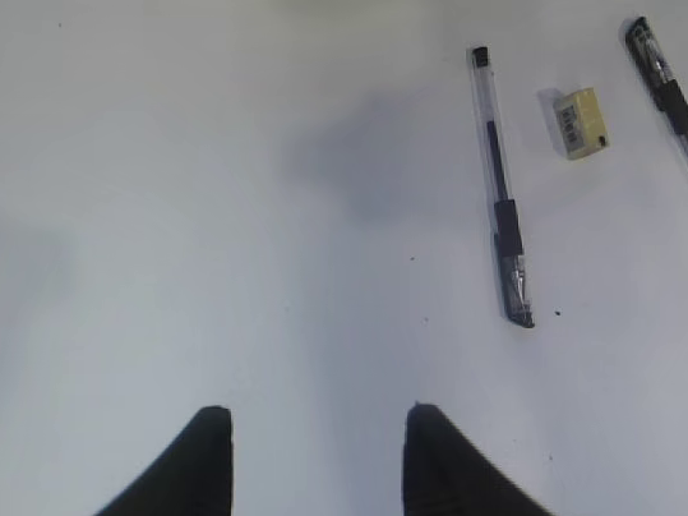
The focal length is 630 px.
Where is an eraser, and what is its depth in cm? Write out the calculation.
Pixel: (578, 120)
Opposite edges: (571, 94), (589, 153)
Size in pixels = √((589 - 571)² + (153 - 94)²) = 62 px
Actual size ≈ 3.3 cm
Distance from the camera = focal length × actual size / size in pixels = 630 × 3.3 / 62 = 33.5 cm
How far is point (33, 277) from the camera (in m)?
0.308
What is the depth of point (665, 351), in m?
0.347
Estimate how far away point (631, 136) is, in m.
0.351
